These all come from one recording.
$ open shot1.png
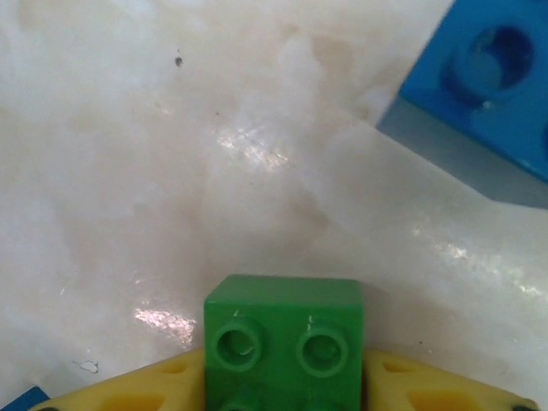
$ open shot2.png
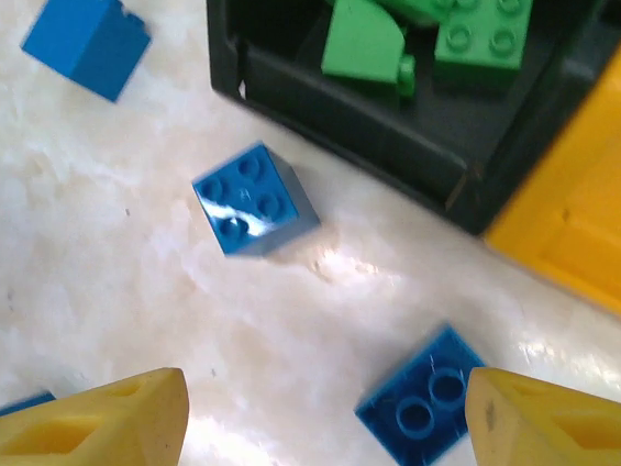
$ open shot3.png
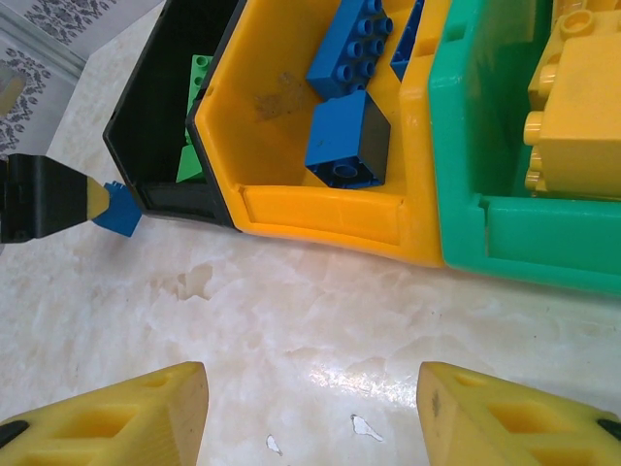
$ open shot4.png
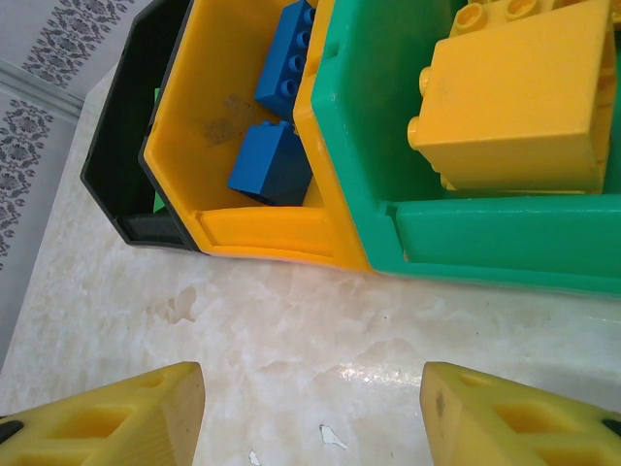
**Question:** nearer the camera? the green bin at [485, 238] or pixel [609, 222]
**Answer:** Pixel [609, 222].

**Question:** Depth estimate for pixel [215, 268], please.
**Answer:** Roughly 27.0 centimeters.

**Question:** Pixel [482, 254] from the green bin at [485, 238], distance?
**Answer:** Roughly 0.6 centimeters.

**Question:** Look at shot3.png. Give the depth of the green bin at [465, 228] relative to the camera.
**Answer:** Roughly 12.6 centimeters.

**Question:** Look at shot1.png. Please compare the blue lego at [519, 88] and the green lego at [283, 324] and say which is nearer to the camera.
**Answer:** The blue lego.

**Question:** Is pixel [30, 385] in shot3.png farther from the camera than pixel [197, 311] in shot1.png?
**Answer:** Yes.

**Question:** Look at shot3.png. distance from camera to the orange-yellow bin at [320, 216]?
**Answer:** Roughly 17.5 centimeters.

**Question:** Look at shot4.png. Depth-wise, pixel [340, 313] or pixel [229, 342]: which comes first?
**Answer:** Pixel [340, 313].

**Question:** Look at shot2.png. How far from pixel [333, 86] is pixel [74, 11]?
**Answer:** Roughly 13.0 centimeters.

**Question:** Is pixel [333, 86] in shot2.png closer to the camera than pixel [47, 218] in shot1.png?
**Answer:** No.

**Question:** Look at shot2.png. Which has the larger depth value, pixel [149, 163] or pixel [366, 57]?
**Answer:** Pixel [149, 163].

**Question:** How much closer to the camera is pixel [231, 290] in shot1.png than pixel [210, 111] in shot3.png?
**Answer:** 10.4 centimeters.

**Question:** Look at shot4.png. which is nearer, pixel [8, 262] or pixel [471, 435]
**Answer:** Pixel [471, 435].

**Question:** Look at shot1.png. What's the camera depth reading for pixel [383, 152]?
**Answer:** Roughly 8.7 centimeters.

